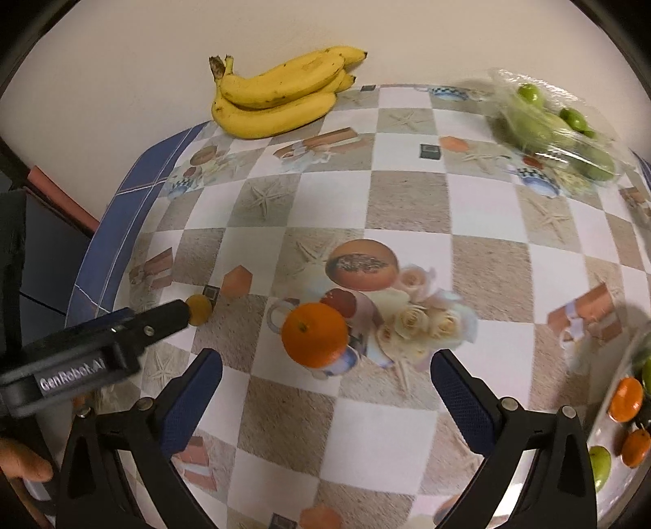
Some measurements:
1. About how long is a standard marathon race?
A marathon is about 42.2 kilometres, or 26.2 miles, long.
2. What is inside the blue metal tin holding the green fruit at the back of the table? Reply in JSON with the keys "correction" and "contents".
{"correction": "The green fruit is in a clear plastic bag, not a blue metal tin", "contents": "green fruit"}
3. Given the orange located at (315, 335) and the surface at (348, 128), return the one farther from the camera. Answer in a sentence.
The surface at (348, 128) is more distant.
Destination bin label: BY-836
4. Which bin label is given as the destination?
BY-836
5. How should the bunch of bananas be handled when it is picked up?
Grip it gently near the stems so the soft fruit doesn't bruise.
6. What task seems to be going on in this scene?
Picking up fruit with a gripper
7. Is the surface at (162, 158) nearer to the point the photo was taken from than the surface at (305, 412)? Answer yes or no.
No
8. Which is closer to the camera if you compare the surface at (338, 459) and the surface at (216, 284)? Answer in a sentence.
The surface at (338, 459) is closer.
